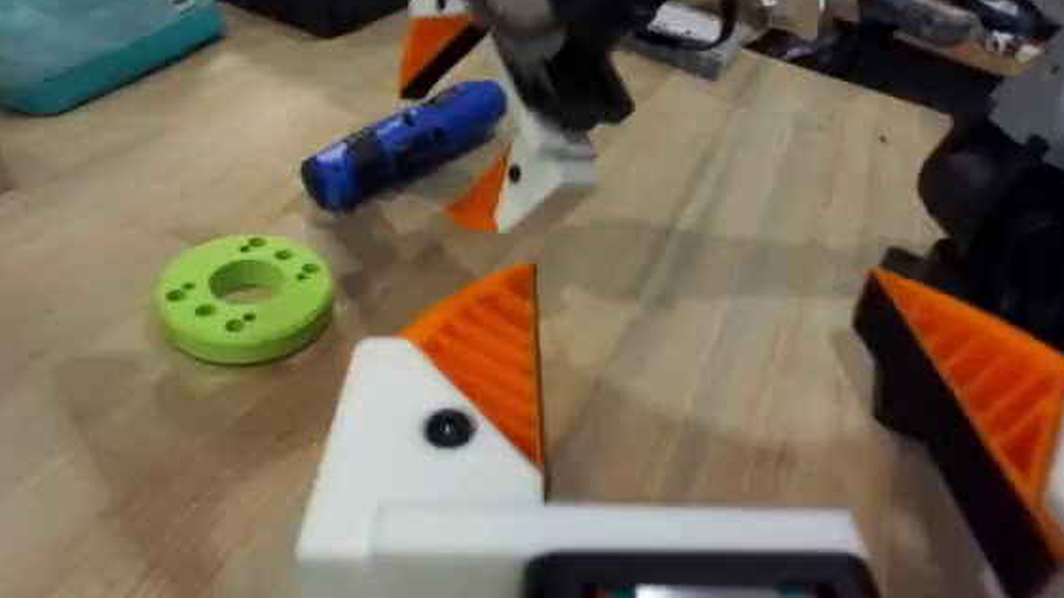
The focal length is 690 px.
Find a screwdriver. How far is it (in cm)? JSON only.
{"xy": [403, 141], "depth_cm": 48.5}
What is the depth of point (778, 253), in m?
0.529
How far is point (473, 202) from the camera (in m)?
0.396
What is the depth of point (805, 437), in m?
0.386
